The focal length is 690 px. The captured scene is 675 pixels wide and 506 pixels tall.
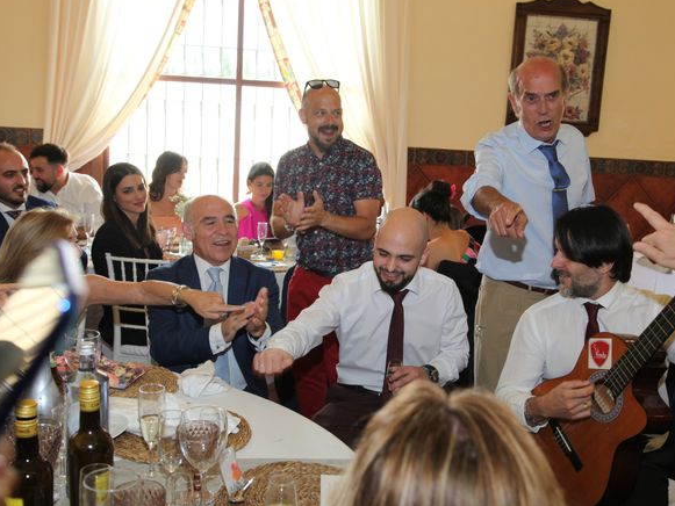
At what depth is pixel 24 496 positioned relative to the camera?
115cm

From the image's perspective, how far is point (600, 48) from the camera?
6545 millimetres

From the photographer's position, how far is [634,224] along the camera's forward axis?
22.6ft

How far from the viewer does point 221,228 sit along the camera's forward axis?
8.81ft

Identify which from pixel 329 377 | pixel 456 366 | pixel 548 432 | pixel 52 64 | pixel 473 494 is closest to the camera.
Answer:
pixel 473 494

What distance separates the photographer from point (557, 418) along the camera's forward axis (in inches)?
81.1

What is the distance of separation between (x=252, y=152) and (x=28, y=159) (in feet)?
6.67

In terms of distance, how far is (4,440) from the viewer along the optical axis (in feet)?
4.08

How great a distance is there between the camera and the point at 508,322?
2749mm

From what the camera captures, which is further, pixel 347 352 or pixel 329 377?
pixel 329 377

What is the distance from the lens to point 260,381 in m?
2.59

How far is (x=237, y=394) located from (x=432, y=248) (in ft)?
6.69

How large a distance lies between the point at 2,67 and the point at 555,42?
5.08m

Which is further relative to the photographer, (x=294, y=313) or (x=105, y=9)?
(x=105, y=9)

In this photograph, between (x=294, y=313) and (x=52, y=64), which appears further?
(x=52, y=64)

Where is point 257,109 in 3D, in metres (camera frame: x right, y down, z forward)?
(-0.79, -1.42, 6.79)

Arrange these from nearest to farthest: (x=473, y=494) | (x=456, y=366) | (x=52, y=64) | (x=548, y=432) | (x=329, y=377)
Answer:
(x=473, y=494), (x=548, y=432), (x=456, y=366), (x=329, y=377), (x=52, y=64)

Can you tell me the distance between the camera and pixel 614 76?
22.0ft

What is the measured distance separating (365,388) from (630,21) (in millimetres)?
5612

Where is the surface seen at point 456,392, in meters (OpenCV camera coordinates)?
(0.13, 0.16, 0.77)

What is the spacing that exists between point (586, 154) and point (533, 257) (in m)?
0.50

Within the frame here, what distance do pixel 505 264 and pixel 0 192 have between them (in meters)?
2.85

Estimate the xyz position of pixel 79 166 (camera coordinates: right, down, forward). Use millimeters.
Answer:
(-2366, -794, 6338)
